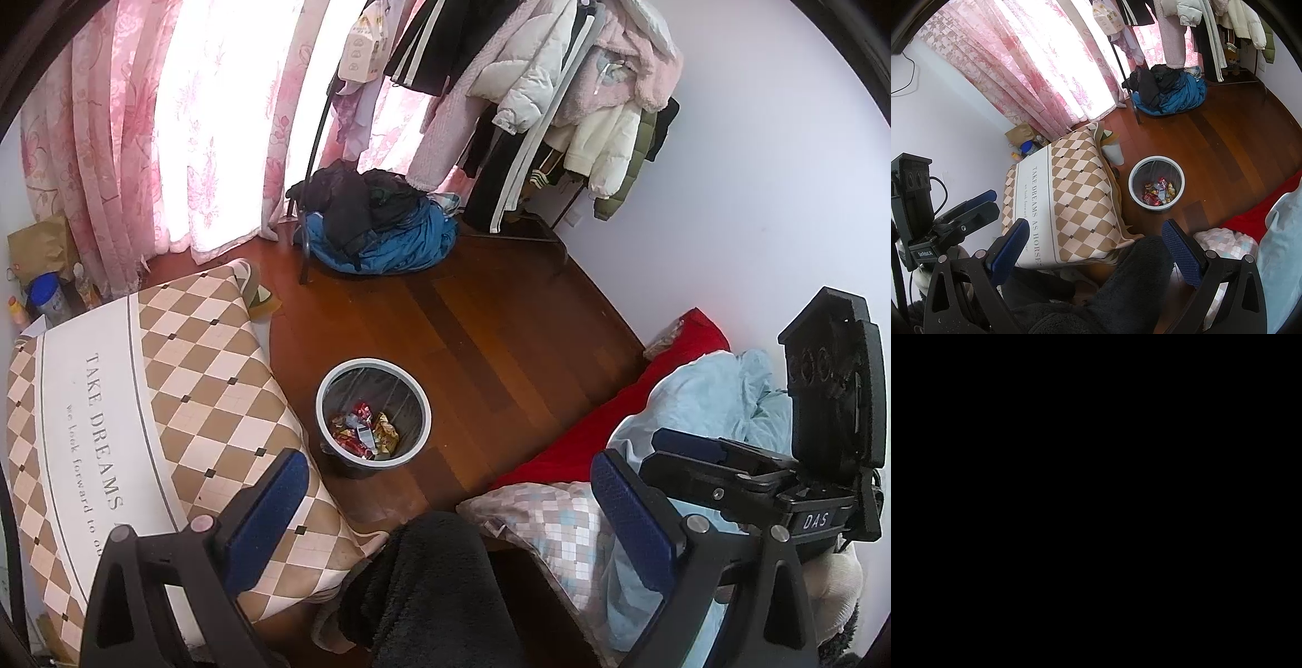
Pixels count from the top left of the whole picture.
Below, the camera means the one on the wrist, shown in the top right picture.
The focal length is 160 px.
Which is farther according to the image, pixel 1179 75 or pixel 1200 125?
pixel 1200 125

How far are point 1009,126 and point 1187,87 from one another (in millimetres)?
1578

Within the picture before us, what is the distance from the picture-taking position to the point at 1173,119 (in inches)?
41.03

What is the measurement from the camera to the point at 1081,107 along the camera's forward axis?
120.6cm

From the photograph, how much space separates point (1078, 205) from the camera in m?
0.557

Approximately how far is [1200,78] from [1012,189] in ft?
4.719

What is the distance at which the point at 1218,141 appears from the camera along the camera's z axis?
811 millimetres

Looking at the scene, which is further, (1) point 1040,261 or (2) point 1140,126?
(2) point 1140,126

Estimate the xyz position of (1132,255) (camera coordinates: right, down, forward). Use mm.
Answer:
(100, 219, 382)

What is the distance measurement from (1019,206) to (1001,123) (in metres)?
1.034

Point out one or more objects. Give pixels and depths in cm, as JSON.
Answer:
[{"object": "wrappers", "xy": [1159, 194], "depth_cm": 78.0}]

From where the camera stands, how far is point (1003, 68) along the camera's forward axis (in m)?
0.748

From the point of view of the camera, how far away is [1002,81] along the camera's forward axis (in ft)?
2.614

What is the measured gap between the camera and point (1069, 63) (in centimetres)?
89.6

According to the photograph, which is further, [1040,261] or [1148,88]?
[1148,88]

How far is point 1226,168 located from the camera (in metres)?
0.723

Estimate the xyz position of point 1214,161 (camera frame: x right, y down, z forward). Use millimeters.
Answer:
(735, -82, 781)

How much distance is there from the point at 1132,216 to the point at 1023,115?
3.613 feet
